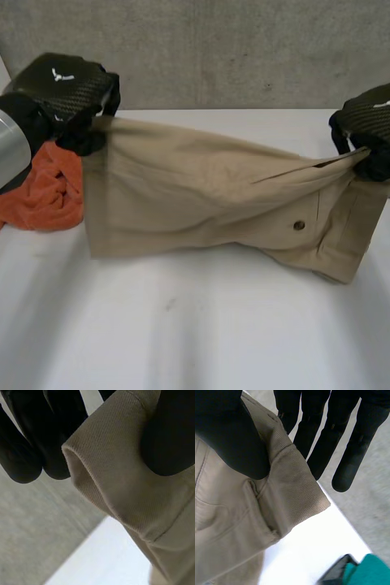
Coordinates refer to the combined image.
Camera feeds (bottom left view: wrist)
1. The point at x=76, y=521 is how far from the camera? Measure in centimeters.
Roughly 75.3 centimeters.
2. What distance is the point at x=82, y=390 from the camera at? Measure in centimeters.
Roughly 75.7 centimeters.
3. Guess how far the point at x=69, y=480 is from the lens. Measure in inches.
Roughly 29.2 inches.
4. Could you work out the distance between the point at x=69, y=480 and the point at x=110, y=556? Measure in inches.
Roughly 8.9 inches.
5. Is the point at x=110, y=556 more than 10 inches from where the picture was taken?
Yes.
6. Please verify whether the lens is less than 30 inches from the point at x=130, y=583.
Yes.
